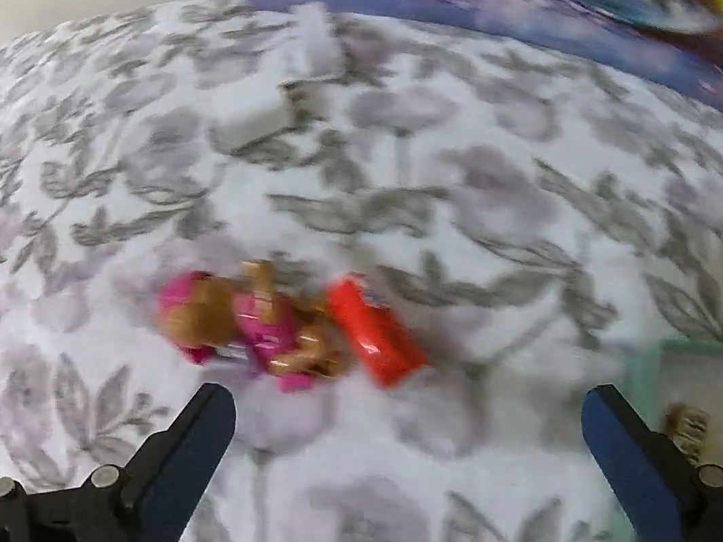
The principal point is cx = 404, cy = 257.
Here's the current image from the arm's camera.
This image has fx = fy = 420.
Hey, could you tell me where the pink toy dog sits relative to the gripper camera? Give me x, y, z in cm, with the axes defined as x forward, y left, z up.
(16.0, 6.5, -2.3)
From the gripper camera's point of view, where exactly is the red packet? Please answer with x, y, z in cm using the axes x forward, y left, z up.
(16.5, 1.2, -2.8)
